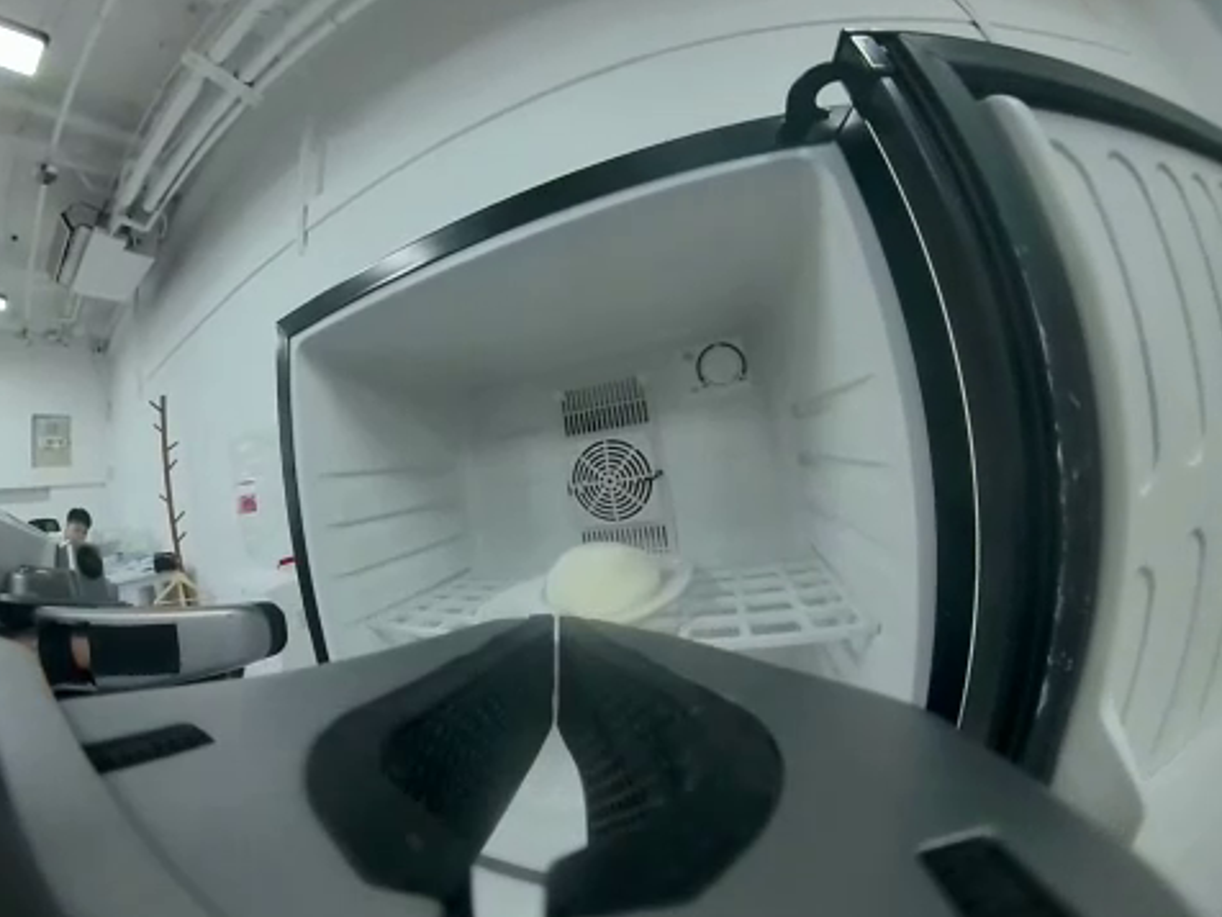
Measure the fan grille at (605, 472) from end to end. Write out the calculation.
Real size ≈ 7.8 cm
Endpoints: (584, 450), (640, 507)
Size in the image = √((640 − 584)² + (507 − 450)²) = 80 px
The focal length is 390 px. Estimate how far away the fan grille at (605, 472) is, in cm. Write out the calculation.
Depth = focal length × real size / size in the image = 390 × 7.8 / 80 = 38.0 cm
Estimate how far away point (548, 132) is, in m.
0.910
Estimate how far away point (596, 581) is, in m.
0.246
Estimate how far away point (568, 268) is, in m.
0.226
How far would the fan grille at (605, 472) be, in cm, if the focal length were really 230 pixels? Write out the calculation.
Depth = focal length × real size / size in the image = 230 × 7.8 / 80 = 22.4 cm
